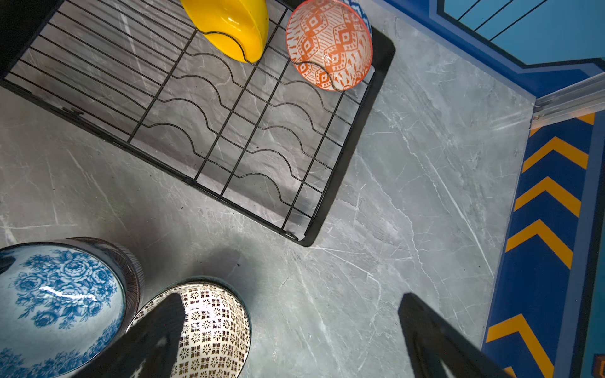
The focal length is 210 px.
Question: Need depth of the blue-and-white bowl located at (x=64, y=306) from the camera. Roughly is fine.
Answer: 22 centimetres.

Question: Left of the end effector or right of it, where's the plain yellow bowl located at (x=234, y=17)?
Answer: Left.

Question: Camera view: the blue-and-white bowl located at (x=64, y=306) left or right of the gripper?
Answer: Left.

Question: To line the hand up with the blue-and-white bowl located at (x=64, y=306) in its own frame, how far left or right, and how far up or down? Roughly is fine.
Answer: Left 24 centimetres; down 12 centimetres.

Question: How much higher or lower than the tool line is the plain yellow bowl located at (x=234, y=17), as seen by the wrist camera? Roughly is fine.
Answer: Up 14 centimetres.

